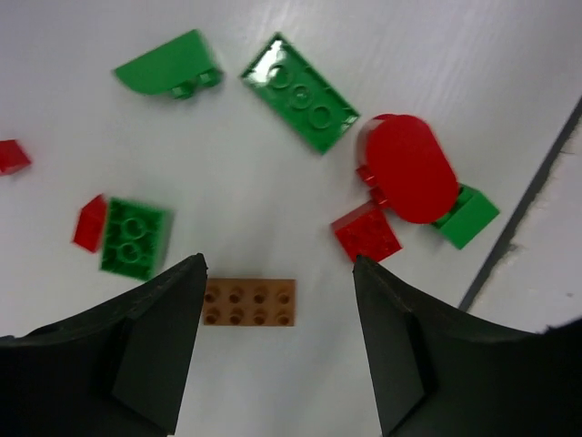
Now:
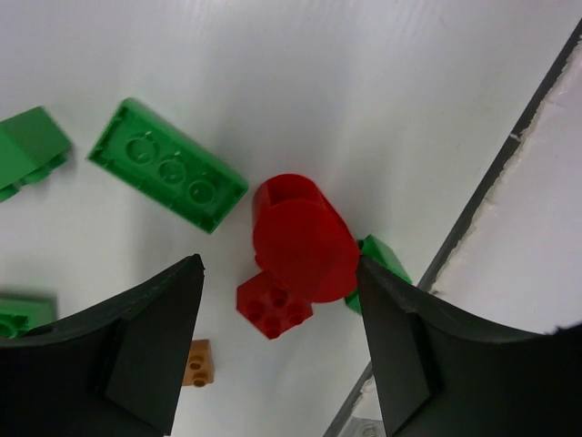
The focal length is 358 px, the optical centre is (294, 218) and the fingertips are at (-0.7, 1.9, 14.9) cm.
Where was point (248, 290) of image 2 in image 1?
[342, 225]
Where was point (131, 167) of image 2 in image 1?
[269, 89]
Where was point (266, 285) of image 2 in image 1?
[360, 218]
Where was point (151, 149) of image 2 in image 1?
[287, 77]
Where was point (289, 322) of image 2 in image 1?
[380, 255]
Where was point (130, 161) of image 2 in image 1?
[269, 84]
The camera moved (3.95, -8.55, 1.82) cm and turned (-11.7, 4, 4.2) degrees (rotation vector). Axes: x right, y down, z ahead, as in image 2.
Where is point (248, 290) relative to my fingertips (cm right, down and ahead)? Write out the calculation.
In image 1: (342, 225)
Lens distortion: small
With the camera's turn undone = (342, 225) rotated by (11.7, -4, -4.2) degrees = (315, 149)
Disparity in y = 149 - 290 = -141 px
Pixels from centre = 149 - 218 = -69 px
Depth = (focal length * move down - pixels from centre * move ahead) / disparity = (358 * (-8.55) - (-69) * 1.82) / (-141) = (-3060.9 - (-125.58)) / (-141) = -2935.32 / (-141) = 20.8 cm
Right of the camera = (x - centre x) * depth / focal length = (248 - 294) * 20.8 / 358 = -2.7 cm
Down from the camera = (y - centre y) * depth / focal length = (290 - 218) * 20.8 / 358 = 4.2 cm
Offset = (right, down, depth) - fingertips = (-2.7, 4.2, 20.8) - (-0.7, 1.9, 14.9) = (-2.0, 2.3, 5.9) cm
If I closed now, would that point be between the fingertips? no
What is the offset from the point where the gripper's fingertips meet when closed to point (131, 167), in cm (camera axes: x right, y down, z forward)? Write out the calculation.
In image 1: (269, 89)
Lens distortion: small
With the camera's turn undone = (269, 89) rotated by (11.7, -4, -4.2) degrees = (226, 0)
Disparity in y = 0 - 167 = -167 px
Pixels from centre = 0 - 218 = -218 px
Depth = (focal length * move down - pixels from centre * move ahead) / disparity = (358 * (-8.55) - (-218) * 1.82) / (-167) = (-3060.9 - (-396.76)) / (-167) = -2664.14 / (-167) = 16.0 cm
Right of the camera = (x - centre x) * depth / focal length = (131 - 294) * 16.0 / 358 = -7.3 cm
Down from the camera = (y - centre y) * depth / focal length = (167 - 218) * 16.0 / 358 = -2.3 cm
Offset = (right, down, depth) - fingertips = (-7.3, -2.3, 16.0) - (-0.7, 1.9, 14.9) = (-6.6, -4.2, 1.1) cm
If I closed now, would that point be between the fingertips? no
